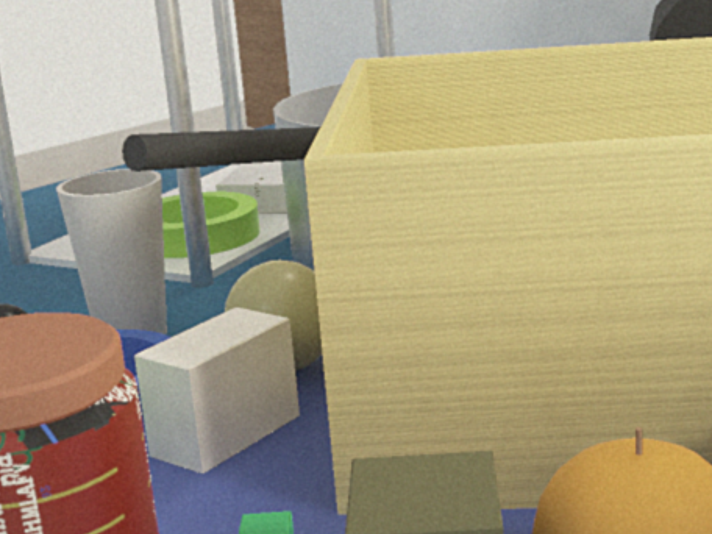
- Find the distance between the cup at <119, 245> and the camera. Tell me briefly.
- About 76.6 cm.
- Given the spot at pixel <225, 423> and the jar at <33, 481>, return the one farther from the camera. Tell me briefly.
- Probably the spot at pixel <225, 423>.
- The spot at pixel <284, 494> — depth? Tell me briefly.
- The depth is 59.5 cm.
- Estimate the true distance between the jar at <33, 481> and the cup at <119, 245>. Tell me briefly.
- Close to 37.3 cm.
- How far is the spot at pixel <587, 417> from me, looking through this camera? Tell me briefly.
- 54.6 cm, roughly.
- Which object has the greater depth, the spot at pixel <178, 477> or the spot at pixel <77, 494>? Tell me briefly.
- The spot at pixel <178, 477> is the more distant one.
